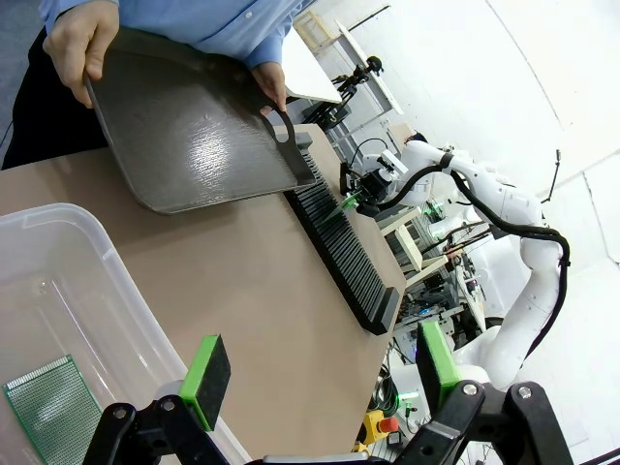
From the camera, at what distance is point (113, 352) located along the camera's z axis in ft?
0.922

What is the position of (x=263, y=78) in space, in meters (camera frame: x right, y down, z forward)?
(-0.089, -0.300, 0.614)

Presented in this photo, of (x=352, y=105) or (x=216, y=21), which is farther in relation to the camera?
(x=352, y=105)

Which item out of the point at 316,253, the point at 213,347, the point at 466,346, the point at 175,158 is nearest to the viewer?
the point at 213,347

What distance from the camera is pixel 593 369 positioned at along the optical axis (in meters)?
2.592

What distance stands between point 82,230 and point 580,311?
15.302ft

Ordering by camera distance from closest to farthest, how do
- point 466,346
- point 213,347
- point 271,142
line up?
1. point 213,347
2. point 271,142
3. point 466,346

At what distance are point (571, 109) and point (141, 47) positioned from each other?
176.85 inches

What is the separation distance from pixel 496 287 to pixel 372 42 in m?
3.065

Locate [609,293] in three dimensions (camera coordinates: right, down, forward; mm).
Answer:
(3652, 673, 3117)

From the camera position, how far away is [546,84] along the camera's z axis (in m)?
3.167

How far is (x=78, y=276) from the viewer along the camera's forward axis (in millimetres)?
264

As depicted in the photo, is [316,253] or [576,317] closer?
[316,253]

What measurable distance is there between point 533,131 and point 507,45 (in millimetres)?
1062

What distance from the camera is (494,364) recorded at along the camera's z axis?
81.2 cm

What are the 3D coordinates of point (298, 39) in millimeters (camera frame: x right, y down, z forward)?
(-51, -902, 1422)

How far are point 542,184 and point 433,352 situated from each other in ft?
14.706

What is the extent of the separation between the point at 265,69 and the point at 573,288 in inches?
185.40

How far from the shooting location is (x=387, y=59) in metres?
3.722

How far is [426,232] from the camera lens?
7.826 ft

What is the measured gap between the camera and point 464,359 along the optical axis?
0.908 m

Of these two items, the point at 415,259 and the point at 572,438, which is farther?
the point at 415,259

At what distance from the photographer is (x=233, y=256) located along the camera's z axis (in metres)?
0.517
